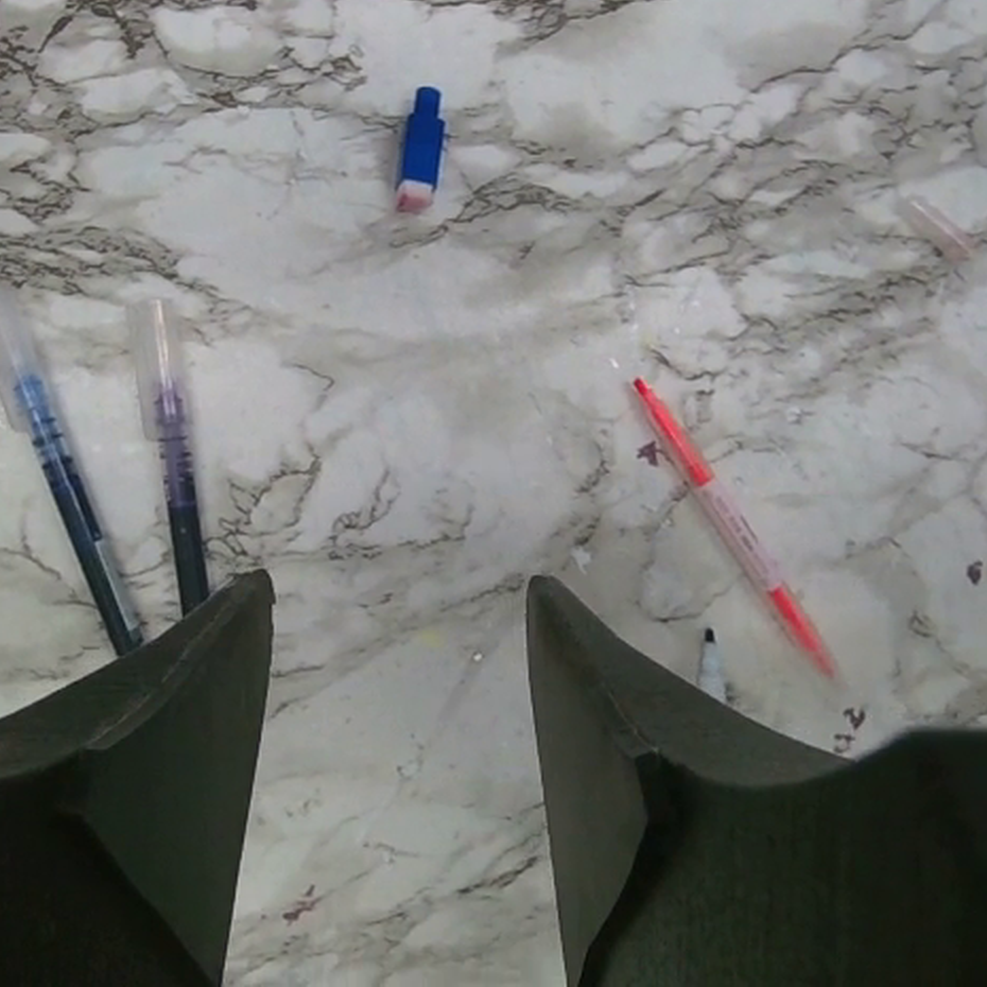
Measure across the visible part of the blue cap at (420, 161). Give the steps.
Real span ~ 4.2 cm
Opposite edges: (415, 214), (429, 87)
Span in the image = sqrt((429 - 415)**2 + (214 - 87)**2) = 128 px
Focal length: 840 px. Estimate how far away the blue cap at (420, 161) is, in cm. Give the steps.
Distance from the camera = focal length * real span / span in the image = 840 * 4.2 / 128 = 27.6 cm
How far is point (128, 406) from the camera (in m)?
0.27
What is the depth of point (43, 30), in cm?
25.9
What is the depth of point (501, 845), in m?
0.29
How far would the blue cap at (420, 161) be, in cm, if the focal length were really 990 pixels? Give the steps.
Distance from the camera = focal length * real span / span in the image = 990 * 4.2 / 128 = 32.5 cm
